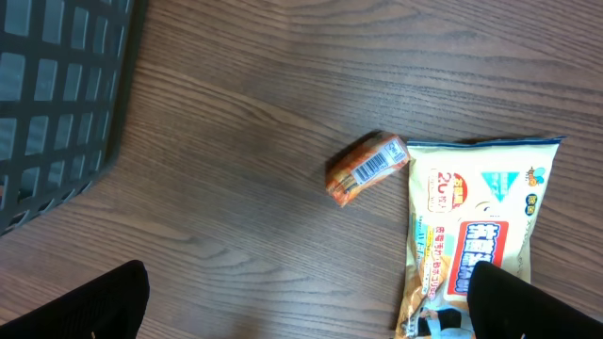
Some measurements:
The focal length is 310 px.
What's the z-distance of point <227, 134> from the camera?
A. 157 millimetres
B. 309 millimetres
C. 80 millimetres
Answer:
B
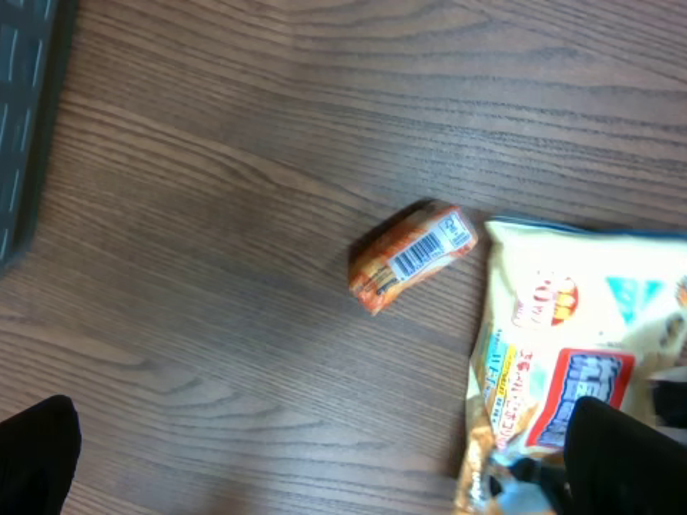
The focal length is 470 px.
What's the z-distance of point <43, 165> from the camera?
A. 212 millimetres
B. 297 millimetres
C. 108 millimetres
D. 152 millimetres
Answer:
B
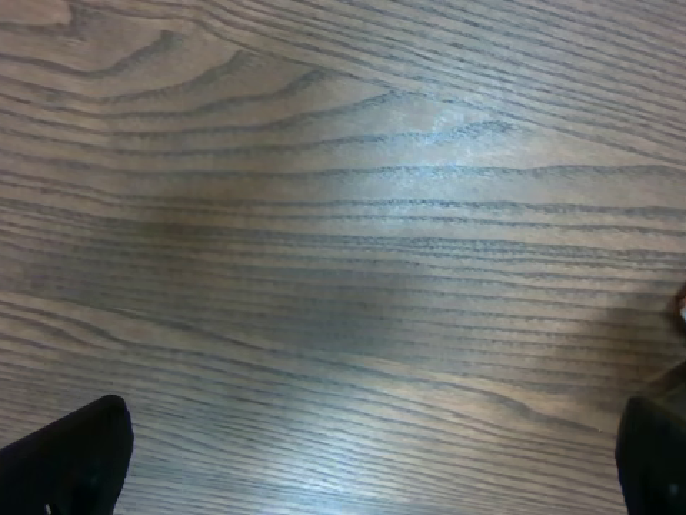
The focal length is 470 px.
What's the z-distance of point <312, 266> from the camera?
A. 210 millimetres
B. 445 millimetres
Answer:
A
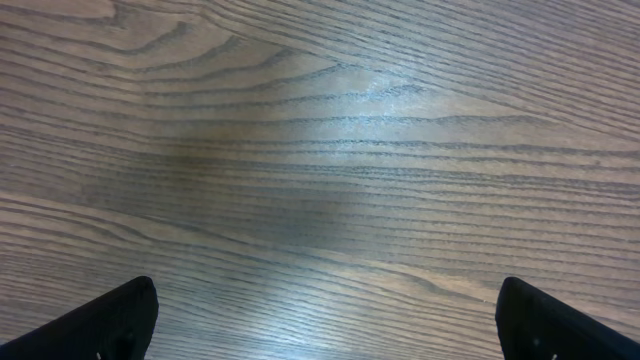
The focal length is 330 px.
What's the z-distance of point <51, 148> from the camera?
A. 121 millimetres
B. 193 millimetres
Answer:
B
